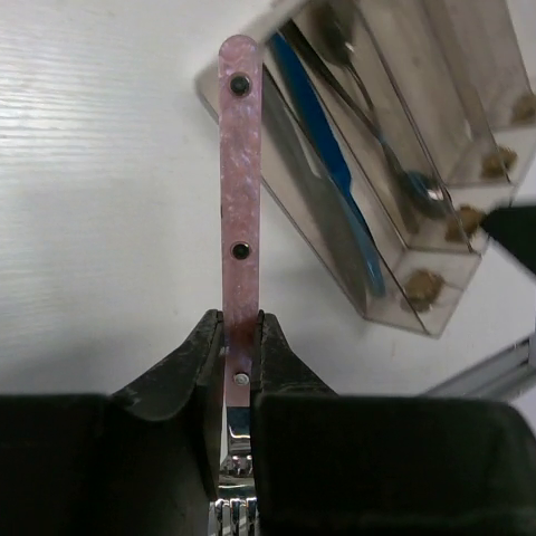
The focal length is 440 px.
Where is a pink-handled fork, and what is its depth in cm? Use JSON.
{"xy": [241, 190], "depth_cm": 12.5}
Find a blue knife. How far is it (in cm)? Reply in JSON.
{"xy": [328, 146], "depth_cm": 31.2}
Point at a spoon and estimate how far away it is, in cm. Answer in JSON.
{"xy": [392, 156], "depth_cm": 36.3}
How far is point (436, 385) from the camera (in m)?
0.444
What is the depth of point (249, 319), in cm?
13.3
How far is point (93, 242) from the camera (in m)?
0.224
